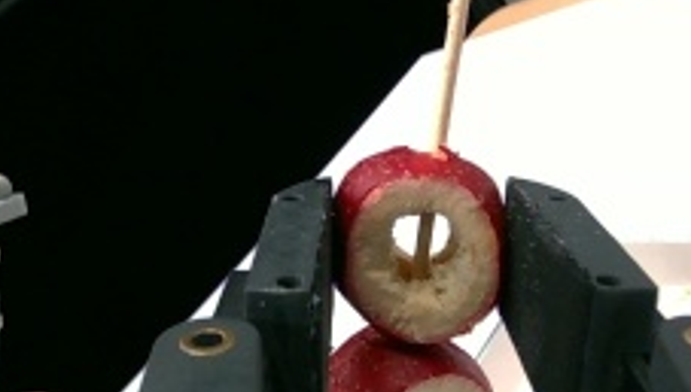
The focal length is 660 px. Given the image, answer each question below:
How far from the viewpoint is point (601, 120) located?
334 millimetres

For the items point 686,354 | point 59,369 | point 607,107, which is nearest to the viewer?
point 686,354

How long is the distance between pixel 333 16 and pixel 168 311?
0.795 metres

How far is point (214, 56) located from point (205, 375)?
146.7cm

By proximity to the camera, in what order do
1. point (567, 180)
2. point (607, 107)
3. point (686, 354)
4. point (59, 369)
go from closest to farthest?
1. point (686, 354)
2. point (567, 180)
3. point (607, 107)
4. point (59, 369)

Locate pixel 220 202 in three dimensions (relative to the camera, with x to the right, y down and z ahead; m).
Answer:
(-0.276, 0.014, 1.480)

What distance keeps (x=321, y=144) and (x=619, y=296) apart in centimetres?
154.5

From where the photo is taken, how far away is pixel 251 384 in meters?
0.063

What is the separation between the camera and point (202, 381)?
0.063 metres

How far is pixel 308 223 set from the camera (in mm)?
89

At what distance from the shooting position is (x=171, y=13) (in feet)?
4.649

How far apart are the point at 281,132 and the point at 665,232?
53.06 inches

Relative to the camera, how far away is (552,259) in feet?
0.267

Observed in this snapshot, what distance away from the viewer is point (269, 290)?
72 mm

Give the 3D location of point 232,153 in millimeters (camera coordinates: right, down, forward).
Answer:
(-252, -96, 1494)

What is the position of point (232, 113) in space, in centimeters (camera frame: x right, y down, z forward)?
(-25.2, -18.5, 149.3)

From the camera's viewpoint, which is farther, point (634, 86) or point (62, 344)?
point (62, 344)

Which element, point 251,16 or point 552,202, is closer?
point 552,202

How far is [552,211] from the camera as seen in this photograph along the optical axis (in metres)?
0.088

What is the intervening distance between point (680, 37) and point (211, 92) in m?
1.227

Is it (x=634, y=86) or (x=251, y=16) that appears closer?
(x=634, y=86)

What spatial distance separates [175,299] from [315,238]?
1.405 meters

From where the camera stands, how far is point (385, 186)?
0.085 meters
